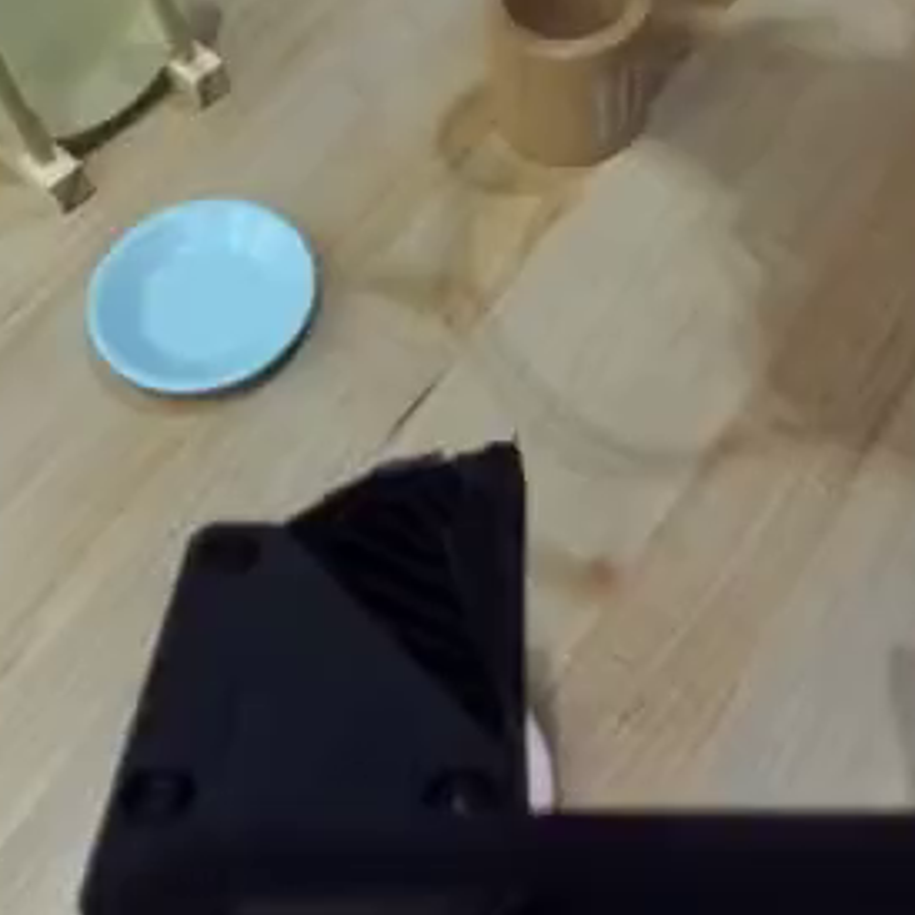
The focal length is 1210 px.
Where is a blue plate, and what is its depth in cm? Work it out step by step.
Position in the image: (198, 308)
Endpoints: (91, 297), (312, 297)
Apparent size = 312 - 91 = 221 px
Actual size ≈ 7.7 cm
Depth = focal length · actual size / apparent size = 1210 · 7.7 / 221 = 42.2 cm
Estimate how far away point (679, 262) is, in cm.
43.3
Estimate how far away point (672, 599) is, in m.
0.373
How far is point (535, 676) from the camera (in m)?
0.363
